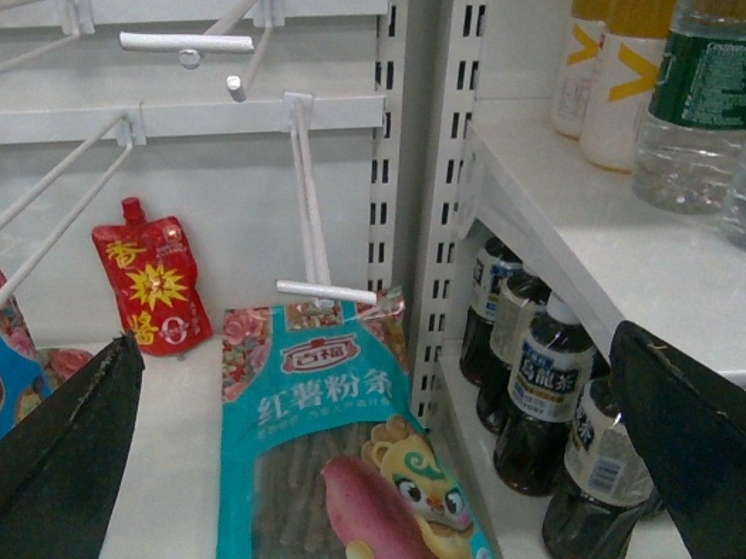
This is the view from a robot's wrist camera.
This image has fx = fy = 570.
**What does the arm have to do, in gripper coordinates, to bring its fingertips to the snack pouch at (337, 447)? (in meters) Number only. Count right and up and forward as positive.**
[0.006, -0.313, 0.234]

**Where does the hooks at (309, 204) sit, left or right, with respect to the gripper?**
left

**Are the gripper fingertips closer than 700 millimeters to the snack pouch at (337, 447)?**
yes

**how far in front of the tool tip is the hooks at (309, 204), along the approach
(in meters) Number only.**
0.225

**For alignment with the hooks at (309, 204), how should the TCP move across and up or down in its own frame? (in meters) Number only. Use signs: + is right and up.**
[-0.014, -0.087]

